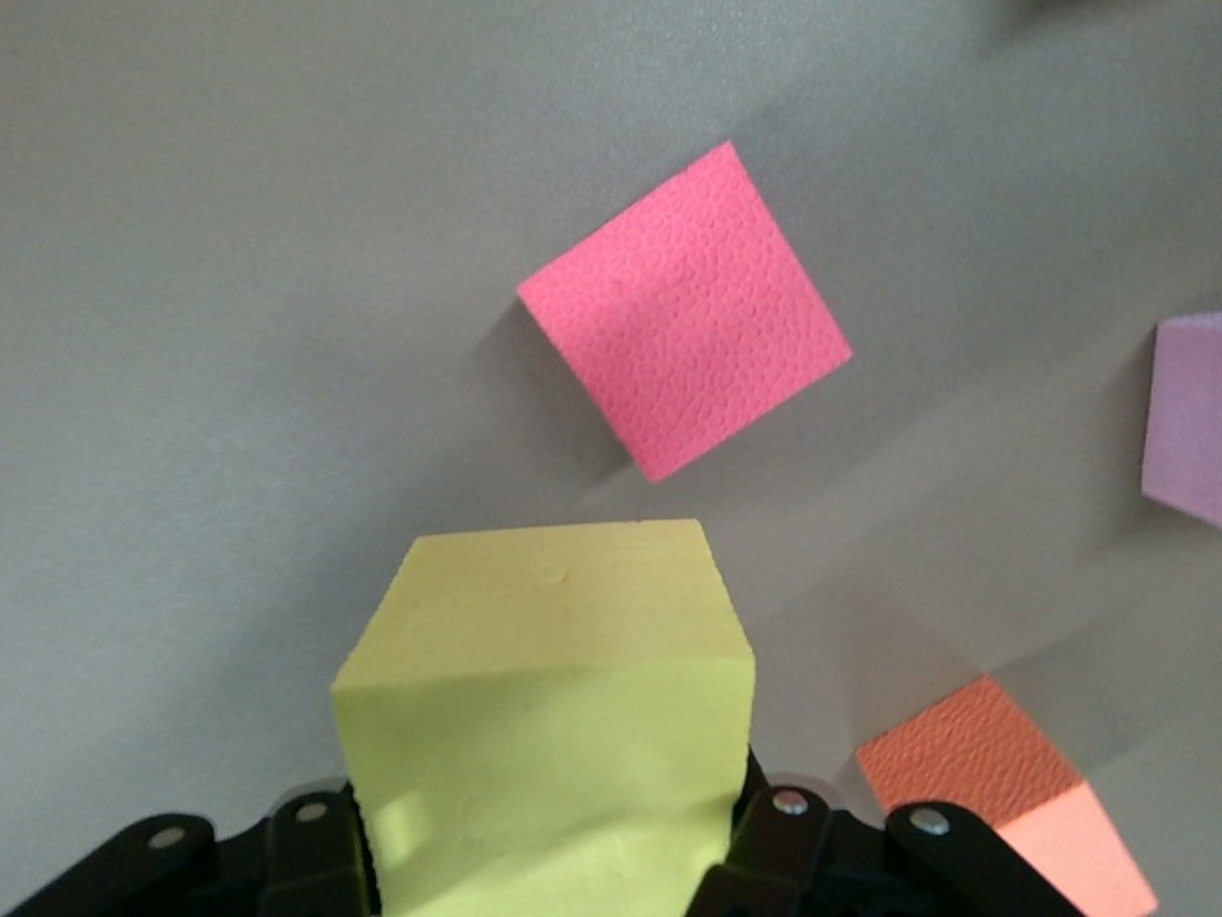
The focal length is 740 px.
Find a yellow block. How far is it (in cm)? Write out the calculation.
Location: (541, 696)
Opposite edges: (337, 718), (749, 718)
Size in the image = 749 − 337 = 412 px
True size ≈ 6.0 cm
Depth = focal length × true size ÷ size in the image = 740 × 6.0 ÷ 412 = 10.8 cm
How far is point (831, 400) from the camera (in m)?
0.248
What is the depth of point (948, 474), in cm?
25.8
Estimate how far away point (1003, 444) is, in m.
0.256
